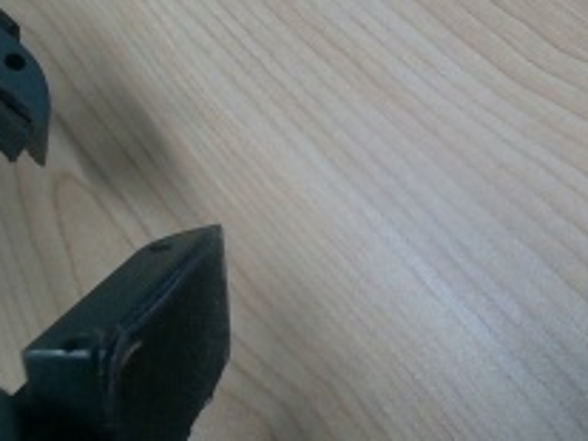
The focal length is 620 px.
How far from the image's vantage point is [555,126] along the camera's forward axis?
145 mm

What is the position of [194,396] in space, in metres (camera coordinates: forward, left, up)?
(0.086, 0.013, -0.024)

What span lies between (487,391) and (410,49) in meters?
0.099

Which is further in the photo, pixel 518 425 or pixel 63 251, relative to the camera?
pixel 63 251

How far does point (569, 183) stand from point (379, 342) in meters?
0.059

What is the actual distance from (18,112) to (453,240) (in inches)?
3.39

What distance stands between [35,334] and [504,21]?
0.465 ft

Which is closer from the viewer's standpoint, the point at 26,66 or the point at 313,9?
the point at 26,66

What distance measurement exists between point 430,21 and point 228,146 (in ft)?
0.229

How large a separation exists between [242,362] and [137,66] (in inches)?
3.76

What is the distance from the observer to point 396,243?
132 mm

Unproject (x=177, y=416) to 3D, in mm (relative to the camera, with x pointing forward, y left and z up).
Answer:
(81, 14, -25)

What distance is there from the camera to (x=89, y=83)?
178 millimetres

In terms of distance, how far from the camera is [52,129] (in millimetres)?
169

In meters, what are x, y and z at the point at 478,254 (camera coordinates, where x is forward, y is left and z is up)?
(0.127, -0.039, -0.007)

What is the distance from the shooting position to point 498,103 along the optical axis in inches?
5.98

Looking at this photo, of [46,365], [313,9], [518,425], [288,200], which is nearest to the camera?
[46,365]

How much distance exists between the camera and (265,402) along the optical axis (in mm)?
116

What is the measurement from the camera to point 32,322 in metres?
0.134

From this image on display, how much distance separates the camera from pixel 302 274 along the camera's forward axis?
0.131 m

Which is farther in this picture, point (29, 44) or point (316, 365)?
point (29, 44)

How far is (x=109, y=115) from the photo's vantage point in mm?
169

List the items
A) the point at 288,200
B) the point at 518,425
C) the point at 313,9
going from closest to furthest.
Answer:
the point at 518,425 < the point at 288,200 < the point at 313,9
